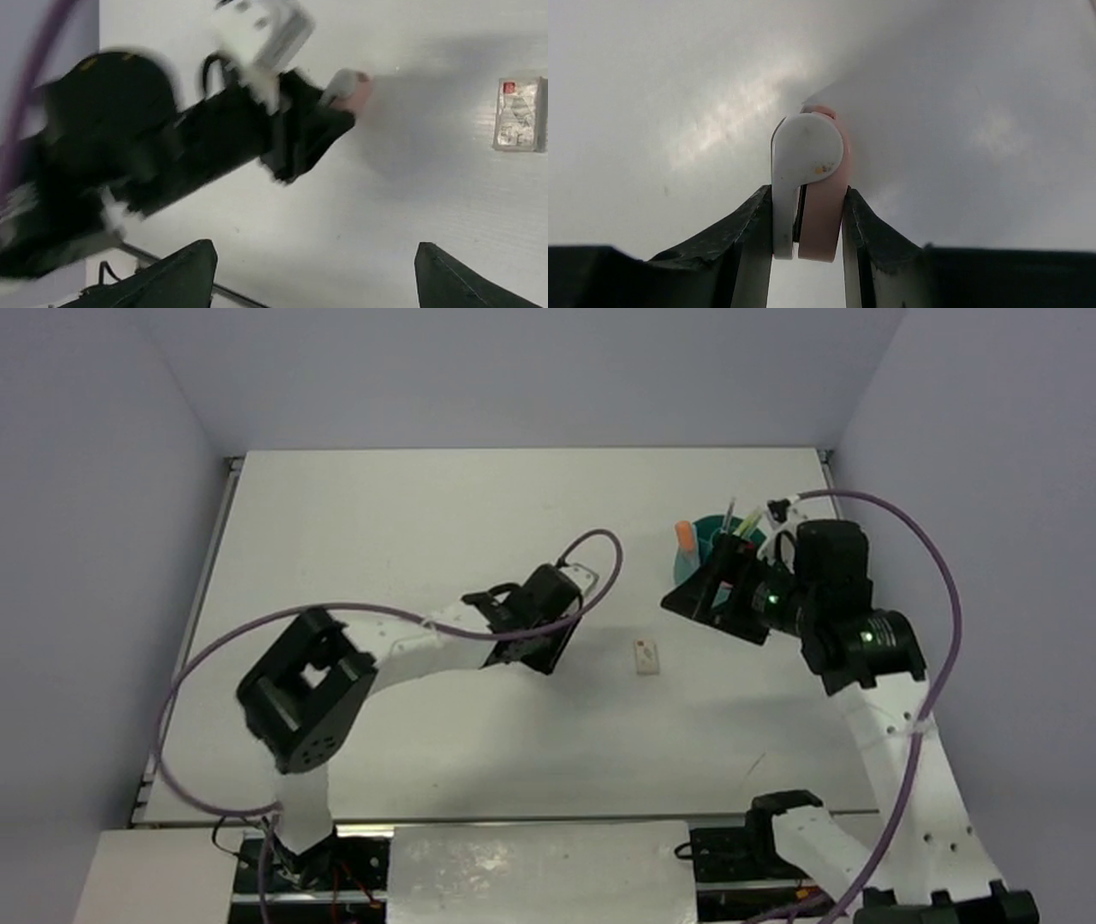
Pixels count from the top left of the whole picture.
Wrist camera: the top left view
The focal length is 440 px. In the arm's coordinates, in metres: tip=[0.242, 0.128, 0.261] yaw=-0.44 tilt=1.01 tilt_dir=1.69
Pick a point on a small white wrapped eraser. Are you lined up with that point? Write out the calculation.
Small white wrapped eraser: pixel (518, 115)
Where the gripper would land if lowered straight down: (529, 202)
Offset right in the picture ≈ -0.006 m
Offset up in the picture ≈ 0.065 m
Picture right, in the arm's axes = (cos(yaw), sin(yaw)) = (cos(-0.44), sin(-0.44)) = (0.905, -0.426)
Picture up, in the arm's axes = (-sin(yaw), cos(yaw)) = (0.426, 0.905)
Move = offset right × picture right + offset up × picture up = -0.006 × (0.905, -0.426) + 0.065 × (0.426, 0.905) = (0.022, 0.061) m
Target = tip + move = (0.242, 0.128) + (0.022, 0.061) = (0.264, 0.189) m
Length of the move = √(0.022² + 0.061²) = 0.065 m
Lined up (within 0.02 m)? 0.065 ≥ 0.02, so no
